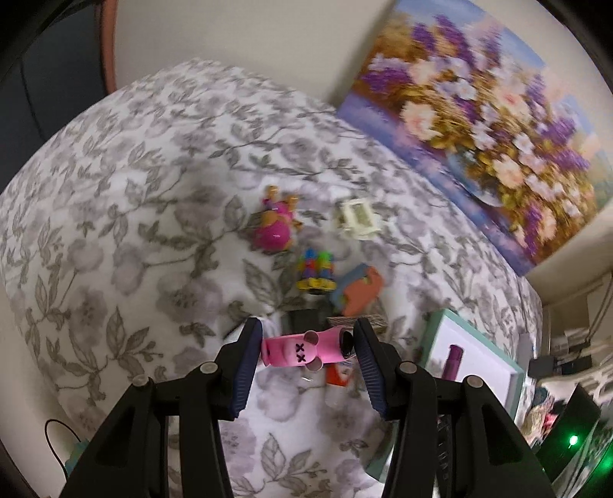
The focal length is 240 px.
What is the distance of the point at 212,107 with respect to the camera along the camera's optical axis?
1.140 feet

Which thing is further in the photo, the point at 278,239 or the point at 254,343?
the point at 278,239

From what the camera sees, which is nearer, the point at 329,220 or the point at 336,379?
the point at 336,379

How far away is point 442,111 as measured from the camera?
31.1 centimetres

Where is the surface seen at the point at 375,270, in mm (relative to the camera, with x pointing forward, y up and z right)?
(268, -9, 82)

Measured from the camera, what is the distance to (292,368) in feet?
0.724

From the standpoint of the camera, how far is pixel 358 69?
37.3 centimetres

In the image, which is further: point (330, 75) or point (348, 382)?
point (330, 75)

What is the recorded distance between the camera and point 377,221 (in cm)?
32.6

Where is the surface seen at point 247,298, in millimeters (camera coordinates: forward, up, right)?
(236, -36, -60)

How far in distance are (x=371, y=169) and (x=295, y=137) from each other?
14.2 cm

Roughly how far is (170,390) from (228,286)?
173 mm

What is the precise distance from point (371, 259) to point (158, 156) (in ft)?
1.126

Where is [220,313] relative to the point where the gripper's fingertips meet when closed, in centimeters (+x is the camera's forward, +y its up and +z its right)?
(9.2, -1.6, -8.5)

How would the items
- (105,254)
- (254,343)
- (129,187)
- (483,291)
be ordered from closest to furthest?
(254,343), (105,254), (129,187), (483,291)

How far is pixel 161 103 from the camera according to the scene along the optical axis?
12.78 inches

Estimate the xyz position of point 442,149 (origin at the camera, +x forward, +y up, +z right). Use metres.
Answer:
(0.362, 0.221, 0.267)

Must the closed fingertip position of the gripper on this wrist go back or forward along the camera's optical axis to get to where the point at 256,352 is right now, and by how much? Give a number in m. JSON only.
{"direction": "back", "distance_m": 0.026}

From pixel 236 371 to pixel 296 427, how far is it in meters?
0.174

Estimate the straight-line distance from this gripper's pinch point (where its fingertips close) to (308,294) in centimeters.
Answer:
12.6

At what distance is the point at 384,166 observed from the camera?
1.280 ft

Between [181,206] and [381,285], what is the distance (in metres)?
0.260

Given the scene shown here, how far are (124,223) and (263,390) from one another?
25.1cm

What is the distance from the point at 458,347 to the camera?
0.170 m

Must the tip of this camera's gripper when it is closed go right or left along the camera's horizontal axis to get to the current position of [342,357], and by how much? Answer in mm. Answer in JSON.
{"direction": "right", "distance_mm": 19}

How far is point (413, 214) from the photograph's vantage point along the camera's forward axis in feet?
1.166

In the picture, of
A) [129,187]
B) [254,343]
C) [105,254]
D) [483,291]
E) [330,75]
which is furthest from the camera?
[330,75]
